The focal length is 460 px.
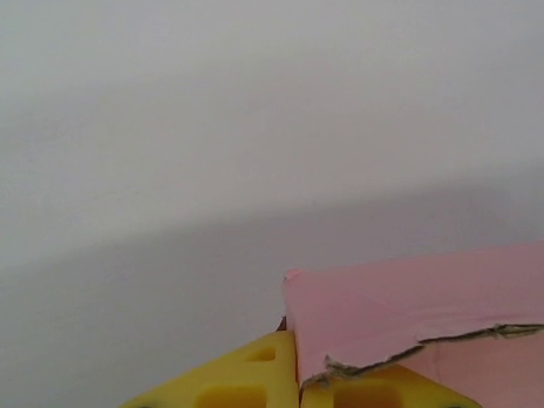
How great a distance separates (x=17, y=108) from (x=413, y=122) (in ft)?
0.668

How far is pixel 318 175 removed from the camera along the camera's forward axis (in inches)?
8.94

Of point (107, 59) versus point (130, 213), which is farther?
point (107, 59)

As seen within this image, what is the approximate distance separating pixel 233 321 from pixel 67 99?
0.139m

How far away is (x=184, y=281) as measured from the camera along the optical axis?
0.197m

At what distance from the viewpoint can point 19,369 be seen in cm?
17.6

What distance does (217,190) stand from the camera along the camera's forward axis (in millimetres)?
218

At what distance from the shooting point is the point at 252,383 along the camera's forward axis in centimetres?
7.2

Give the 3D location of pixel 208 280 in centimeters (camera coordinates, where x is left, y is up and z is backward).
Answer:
(2.7, -3.3, -19.9)

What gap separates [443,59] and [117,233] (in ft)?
0.688

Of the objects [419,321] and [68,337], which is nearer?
[419,321]

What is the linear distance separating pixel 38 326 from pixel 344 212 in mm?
139

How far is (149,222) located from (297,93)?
4.12 inches

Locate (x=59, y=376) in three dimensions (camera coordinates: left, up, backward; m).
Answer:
(0.081, -0.065, -0.177)

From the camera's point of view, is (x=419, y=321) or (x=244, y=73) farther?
(x=244, y=73)

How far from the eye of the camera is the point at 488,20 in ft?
0.954

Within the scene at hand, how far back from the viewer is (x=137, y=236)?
0.669 feet

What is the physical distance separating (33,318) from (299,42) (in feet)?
0.639

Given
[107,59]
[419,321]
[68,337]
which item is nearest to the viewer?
[419,321]

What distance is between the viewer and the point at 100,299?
0.625ft

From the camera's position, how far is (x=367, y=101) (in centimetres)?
25.1

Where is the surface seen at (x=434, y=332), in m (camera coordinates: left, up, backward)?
(-0.028, -0.022, -0.080)

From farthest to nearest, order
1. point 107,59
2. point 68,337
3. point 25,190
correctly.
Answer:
point 107,59 > point 25,190 > point 68,337
